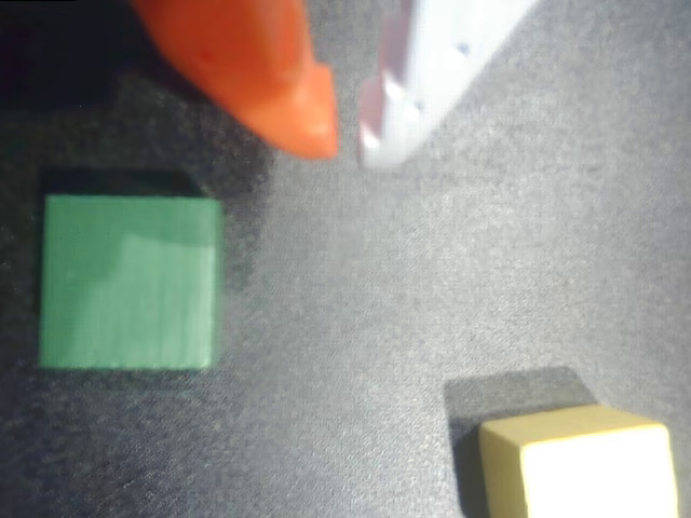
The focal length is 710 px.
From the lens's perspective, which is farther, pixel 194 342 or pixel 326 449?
pixel 326 449

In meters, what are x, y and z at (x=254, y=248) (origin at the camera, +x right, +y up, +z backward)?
(-0.026, 0.002, -0.157)

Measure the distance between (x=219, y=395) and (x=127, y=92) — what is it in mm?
71

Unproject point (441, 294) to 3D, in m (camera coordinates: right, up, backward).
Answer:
(0.016, -0.009, -0.160)

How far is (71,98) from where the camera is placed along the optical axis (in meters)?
0.15

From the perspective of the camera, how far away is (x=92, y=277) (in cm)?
12.5

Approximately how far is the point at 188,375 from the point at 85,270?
0.126 ft

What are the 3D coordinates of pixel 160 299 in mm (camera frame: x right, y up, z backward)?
(-37, -8, -126)

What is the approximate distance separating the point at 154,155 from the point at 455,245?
7.0 centimetres

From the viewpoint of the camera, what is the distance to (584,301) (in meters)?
0.16

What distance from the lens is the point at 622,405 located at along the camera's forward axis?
0.16 meters

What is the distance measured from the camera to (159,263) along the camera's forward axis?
0.13m

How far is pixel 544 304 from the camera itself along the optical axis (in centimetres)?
16.2

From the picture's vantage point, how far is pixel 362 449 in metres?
0.15

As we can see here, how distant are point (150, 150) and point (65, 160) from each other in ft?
0.06

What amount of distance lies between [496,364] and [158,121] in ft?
0.31

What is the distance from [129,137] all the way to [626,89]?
0.387ft

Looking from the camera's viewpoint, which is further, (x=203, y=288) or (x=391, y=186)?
(x=391, y=186)

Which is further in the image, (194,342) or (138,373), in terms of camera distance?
(138,373)

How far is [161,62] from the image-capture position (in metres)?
0.16

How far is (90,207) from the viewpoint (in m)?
0.13
